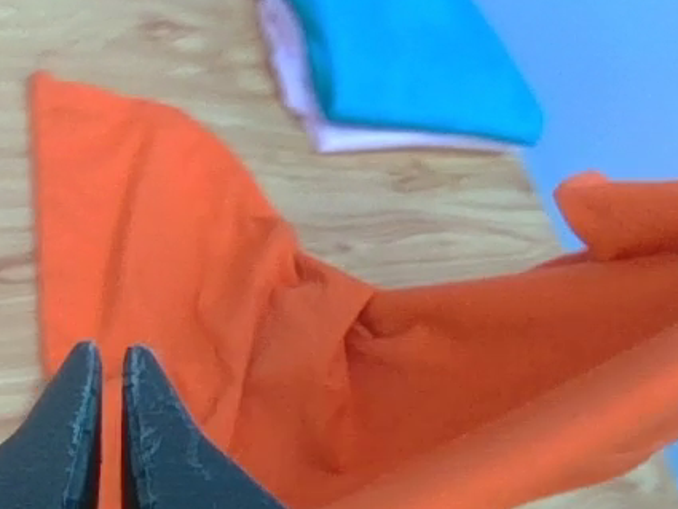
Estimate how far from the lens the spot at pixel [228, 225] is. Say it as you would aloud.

seventy centimetres

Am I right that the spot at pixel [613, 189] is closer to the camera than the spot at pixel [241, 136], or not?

yep

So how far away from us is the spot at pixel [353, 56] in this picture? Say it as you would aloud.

seventy-nine centimetres

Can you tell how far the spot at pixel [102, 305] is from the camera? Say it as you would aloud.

sixty-one centimetres

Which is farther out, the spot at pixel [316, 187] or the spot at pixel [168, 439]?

the spot at pixel [316, 187]

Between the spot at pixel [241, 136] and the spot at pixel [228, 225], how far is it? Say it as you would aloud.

nine centimetres

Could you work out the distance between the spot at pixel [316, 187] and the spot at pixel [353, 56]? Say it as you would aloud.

ten centimetres

